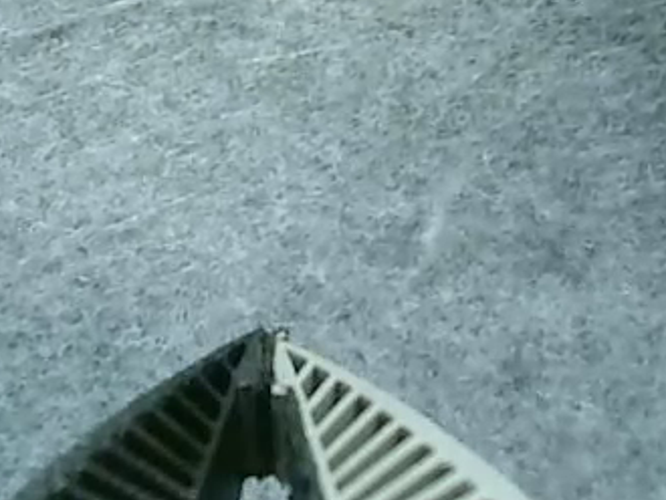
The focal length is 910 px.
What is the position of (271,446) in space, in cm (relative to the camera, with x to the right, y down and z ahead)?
(-0.8, 2.7, 12.4)

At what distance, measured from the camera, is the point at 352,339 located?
0.17 meters

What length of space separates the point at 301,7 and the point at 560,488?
0.11m

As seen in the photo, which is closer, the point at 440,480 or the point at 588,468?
the point at 440,480

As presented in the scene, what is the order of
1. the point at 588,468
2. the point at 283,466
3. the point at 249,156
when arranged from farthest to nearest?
the point at 249,156, the point at 588,468, the point at 283,466

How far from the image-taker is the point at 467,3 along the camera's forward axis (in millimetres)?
188

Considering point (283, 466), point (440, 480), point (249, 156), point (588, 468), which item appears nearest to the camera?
point (440, 480)

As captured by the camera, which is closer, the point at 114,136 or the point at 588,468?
the point at 588,468

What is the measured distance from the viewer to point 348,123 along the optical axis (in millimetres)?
181

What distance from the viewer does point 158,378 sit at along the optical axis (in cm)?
16.9

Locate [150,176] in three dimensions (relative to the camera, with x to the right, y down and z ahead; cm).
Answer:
(-3.6, -1.5, 18.0)

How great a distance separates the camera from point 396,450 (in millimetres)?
105

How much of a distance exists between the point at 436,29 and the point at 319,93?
0.03 m

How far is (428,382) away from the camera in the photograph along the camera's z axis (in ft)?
0.54

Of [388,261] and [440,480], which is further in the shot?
[388,261]

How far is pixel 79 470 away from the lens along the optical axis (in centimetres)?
10.0

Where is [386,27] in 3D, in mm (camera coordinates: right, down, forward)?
(11, -46, 187)

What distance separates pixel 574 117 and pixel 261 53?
6.5cm

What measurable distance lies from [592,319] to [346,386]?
0.07 meters

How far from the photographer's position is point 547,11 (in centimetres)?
18.6

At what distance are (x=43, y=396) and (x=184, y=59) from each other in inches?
2.86

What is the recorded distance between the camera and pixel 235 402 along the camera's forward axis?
11.7 centimetres

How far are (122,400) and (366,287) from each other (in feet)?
0.16
